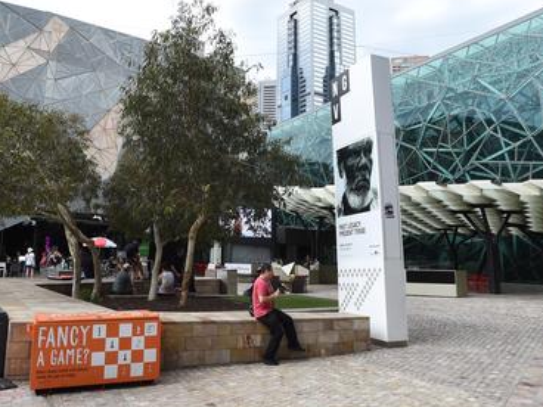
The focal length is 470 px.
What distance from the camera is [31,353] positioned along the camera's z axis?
17.4ft

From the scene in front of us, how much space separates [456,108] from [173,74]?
2794 cm

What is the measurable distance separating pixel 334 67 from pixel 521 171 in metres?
54.8

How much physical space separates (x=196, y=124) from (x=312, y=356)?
5743mm

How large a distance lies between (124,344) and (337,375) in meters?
2.91

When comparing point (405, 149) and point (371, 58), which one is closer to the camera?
point (371, 58)

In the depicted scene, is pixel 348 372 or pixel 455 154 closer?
pixel 348 372

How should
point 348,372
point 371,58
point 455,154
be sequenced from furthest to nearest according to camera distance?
point 455,154 > point 371,58 > point 348,372

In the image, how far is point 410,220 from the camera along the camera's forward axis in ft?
99.5

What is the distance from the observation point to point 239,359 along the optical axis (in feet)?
23.7

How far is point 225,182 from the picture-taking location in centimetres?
1091

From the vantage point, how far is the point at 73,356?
18.0 feet

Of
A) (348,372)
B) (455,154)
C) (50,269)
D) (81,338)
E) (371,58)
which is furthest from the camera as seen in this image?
(455,154)

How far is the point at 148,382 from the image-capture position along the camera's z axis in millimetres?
5853

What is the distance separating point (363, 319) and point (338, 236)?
217 cm

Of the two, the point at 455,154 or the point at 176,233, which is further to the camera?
the point at 455,154

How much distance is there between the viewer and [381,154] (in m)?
9.00

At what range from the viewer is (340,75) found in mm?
10243

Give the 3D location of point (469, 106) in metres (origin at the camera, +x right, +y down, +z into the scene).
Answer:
(13.42, -6.56, 33.28)

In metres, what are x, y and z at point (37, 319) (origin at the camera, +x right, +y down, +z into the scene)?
(-2.83, 1.40, 5.49)

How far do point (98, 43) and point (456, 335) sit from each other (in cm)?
3330

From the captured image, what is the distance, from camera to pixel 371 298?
894cm

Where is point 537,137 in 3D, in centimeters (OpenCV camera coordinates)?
(1618, -398, 3006)
